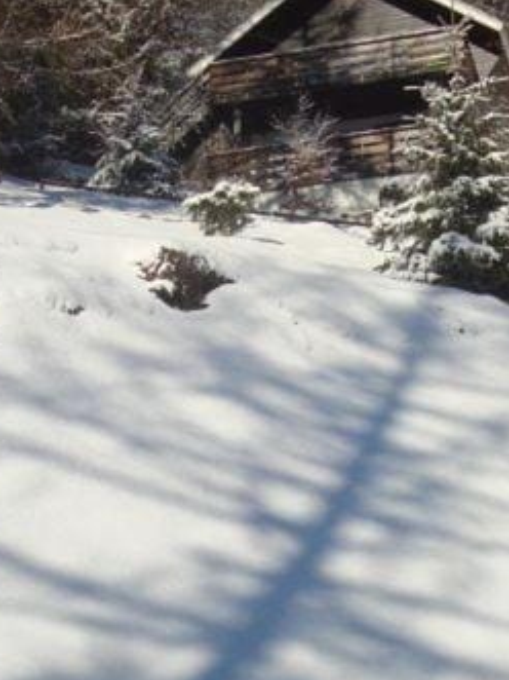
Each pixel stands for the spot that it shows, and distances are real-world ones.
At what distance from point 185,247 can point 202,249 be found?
0.21m

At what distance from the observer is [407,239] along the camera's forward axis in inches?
510

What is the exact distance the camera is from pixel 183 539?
22.9 feet

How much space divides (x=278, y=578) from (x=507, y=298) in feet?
20.6

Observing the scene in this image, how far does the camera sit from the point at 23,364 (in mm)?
8217

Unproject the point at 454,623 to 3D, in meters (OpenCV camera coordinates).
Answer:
(1.26, 1.77, 6.67)

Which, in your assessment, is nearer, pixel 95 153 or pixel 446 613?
pixel 446 613

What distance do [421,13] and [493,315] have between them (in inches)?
621

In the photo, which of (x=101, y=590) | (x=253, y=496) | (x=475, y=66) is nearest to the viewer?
(x=101, y=590)

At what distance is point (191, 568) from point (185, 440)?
1487 millimetres

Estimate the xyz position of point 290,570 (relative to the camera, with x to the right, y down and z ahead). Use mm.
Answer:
(230, 1480, 6925)

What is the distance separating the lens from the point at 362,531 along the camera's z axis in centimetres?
751

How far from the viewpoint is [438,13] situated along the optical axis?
81.3 feet

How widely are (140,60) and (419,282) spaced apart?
1688cm

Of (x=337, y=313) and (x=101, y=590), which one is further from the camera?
(x=337, y=313)

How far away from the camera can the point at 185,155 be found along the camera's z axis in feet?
92.7

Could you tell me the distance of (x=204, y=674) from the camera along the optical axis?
576 centimetres

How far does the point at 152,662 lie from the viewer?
5784mm

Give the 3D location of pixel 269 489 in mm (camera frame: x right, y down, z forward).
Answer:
(109, 1070, 7737)

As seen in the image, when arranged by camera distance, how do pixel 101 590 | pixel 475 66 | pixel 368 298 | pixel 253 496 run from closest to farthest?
pixel 101 590, pixel 253 496, pixel 368 298, pixel 475 66

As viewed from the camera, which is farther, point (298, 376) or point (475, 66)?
point (475, 66)

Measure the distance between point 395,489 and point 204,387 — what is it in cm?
174

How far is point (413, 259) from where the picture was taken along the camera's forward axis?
503 inches
